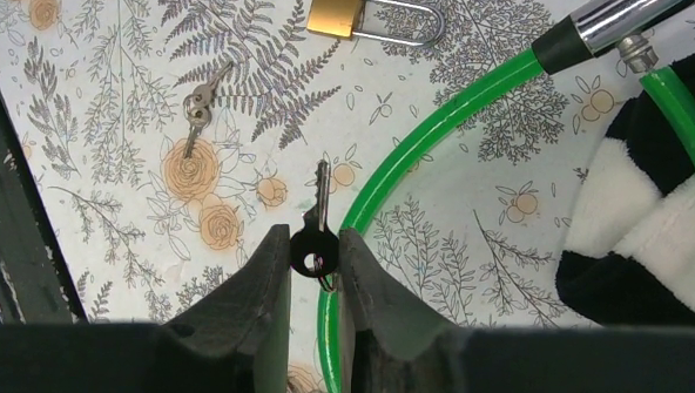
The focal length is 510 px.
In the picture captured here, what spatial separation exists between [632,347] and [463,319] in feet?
0.770

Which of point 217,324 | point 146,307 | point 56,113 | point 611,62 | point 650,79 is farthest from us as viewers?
point 56,113

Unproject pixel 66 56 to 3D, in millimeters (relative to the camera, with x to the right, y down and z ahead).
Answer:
(-197, -98, 339)

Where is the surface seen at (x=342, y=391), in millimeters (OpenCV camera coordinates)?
(-1, 45, 119)

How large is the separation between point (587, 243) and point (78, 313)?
1.004 ft

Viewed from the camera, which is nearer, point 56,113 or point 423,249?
point 423,249

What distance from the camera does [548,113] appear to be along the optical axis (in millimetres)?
253

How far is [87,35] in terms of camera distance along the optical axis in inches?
13.21

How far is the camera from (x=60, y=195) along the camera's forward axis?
1.099 ft

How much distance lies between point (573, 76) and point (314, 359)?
0.198 metres

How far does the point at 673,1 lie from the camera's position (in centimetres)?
19.2

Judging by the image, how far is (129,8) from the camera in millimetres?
326

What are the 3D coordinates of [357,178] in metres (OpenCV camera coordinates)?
(0.005, -0.010, 0.278)

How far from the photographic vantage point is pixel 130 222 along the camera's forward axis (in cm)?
31.8

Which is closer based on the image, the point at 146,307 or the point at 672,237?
the point at 672,237

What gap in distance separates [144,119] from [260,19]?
9.8cm

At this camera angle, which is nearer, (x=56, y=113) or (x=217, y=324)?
(x=217, y=324)

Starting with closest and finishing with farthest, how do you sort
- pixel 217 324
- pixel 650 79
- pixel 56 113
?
pixel 217 324
pixel 650 79
pixel 56 113

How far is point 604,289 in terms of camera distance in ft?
0.721

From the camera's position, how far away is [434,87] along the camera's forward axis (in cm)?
26.9

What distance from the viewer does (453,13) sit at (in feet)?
0.880

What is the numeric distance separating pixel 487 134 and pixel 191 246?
0.597 ft

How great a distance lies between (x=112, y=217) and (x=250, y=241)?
0.333 feet
